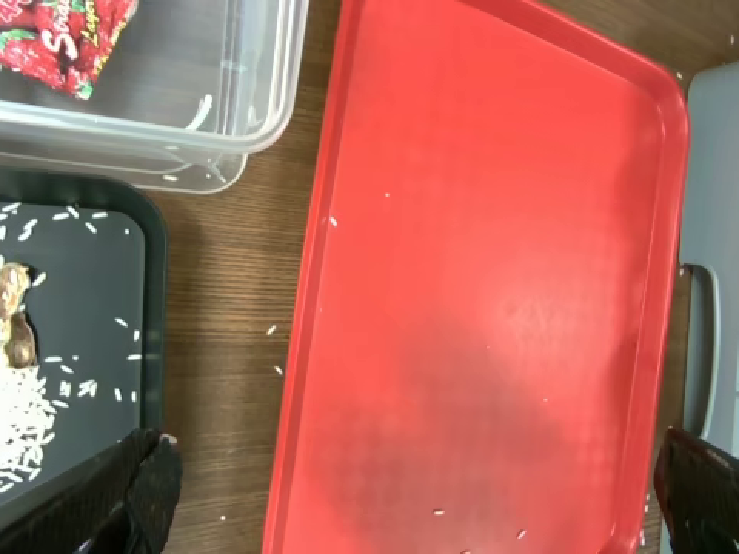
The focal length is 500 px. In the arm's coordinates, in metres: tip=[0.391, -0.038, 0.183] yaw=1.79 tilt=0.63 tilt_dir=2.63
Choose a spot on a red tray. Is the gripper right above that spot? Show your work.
Red tray: pixel (484, 294)
Where the gripper would land: (257, 337)
Error right in the picture ≈ 0.146 m
Error up in the picture ≈ 0.023 m
Picture right, in the arm's axes = (cos(yaw), sin(yaw)) = (cos(1.79), sin(1.79)) = (-0.217, 0.976)
Picture up, in the arm's axes = (-sin(yaw), cos(yaw)) = (-0.976, -0.217)
Move = error right × picture right + error up × picture up = 0.146 × (-0.217, 0.976) + 0.023 × (-0.976, -0.217) = (-0.054, 0.138) m
New position = tip + move = (0.391, -0.038) + (-0.054, 0.138) = (0.337, 0.100) m
Distance to move = √((-0.054)² + 0.138²) = 0.148 m
Lined up (within 0.02 m)? 0.148 ≥ 0.02, so no
